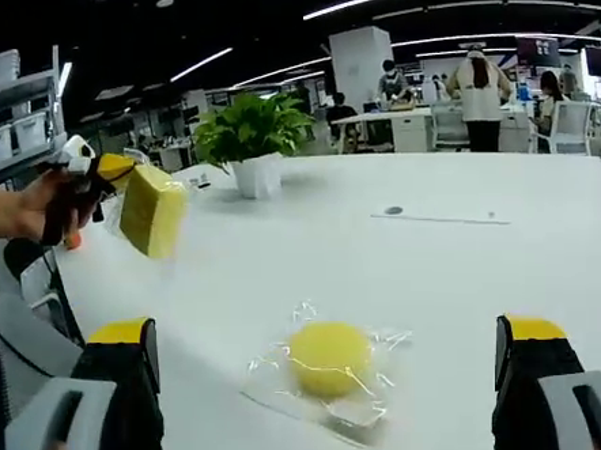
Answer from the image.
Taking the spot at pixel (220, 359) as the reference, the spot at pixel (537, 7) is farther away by 2364 millimetres.
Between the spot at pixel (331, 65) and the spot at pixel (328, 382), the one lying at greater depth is the spot at pixel (331, 65).
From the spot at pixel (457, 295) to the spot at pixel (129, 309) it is 519 millimetres.
